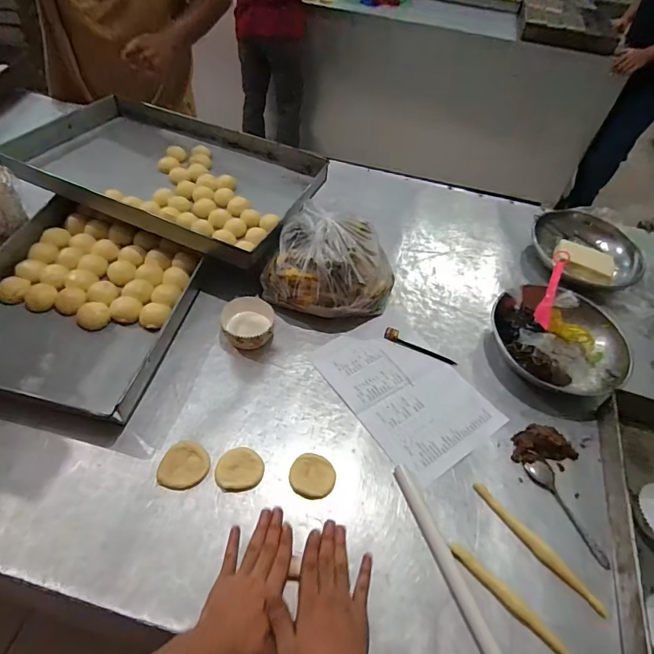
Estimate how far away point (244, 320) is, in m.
0.755
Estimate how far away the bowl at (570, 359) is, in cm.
79.8
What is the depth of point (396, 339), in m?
0.803
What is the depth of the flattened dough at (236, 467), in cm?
64.1
